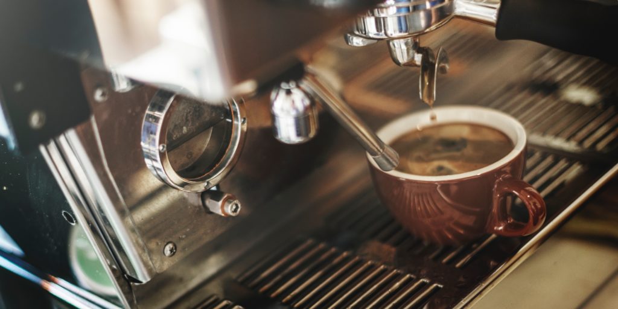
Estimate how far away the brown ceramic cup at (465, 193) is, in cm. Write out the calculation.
Edge pixels: (377, 194), (539, 194)
Actual size ~ 9.8 cm
Size in the image = 539 - 377 = 162 px
Focal length ~ 1400 px
Depth = focal length * actual size / size in the image = 1400 * 9.8 / 162 = 84.7 cm
